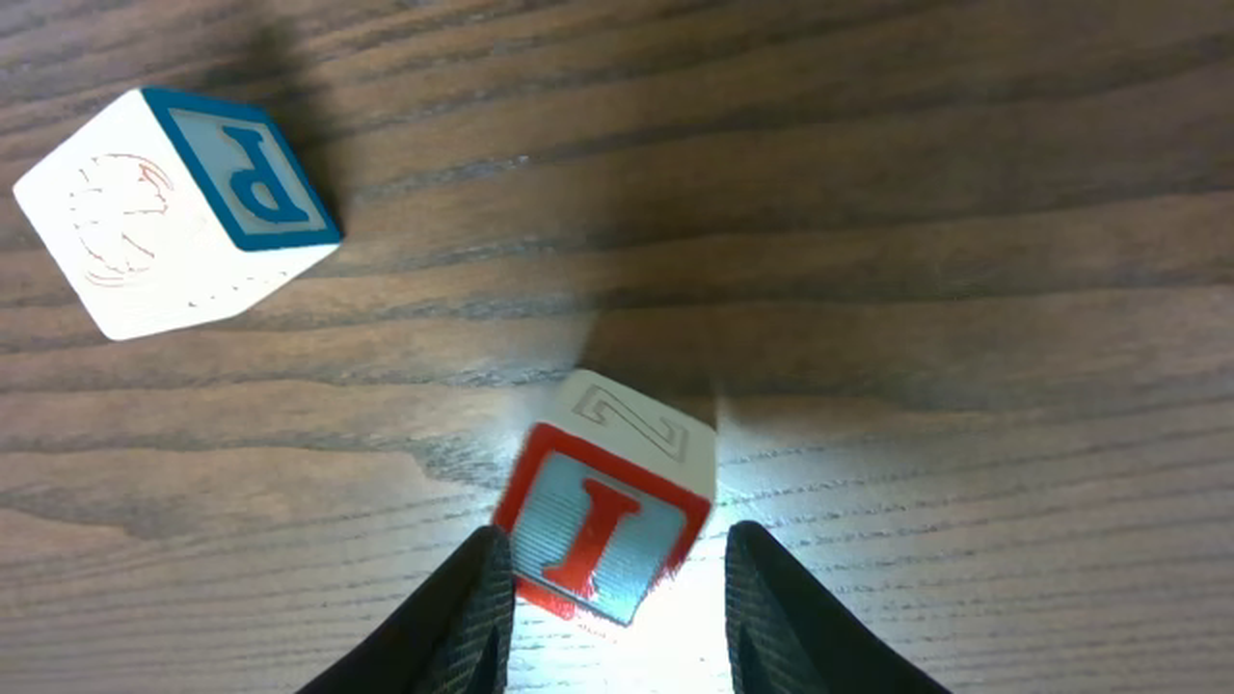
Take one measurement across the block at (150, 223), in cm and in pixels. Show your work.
True span ≈ 4.2 cm
Edge pixels: (68, 278), (282, 137)
Span in the image = √((282 - 68)² + (278 - 137)²) = 256 px
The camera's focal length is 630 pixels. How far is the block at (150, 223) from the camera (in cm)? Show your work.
Distance = focal length · true span / span in the image = 630 · 4.2 / 256 = 10.3 cm
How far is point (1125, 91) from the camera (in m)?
0.097
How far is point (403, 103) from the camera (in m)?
0.116
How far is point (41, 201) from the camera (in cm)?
9.8
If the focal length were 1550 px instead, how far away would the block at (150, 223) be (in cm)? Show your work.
Distance = focal length · true span / span in the image = 1550 · 4.2 / 256 = 25.4 cm
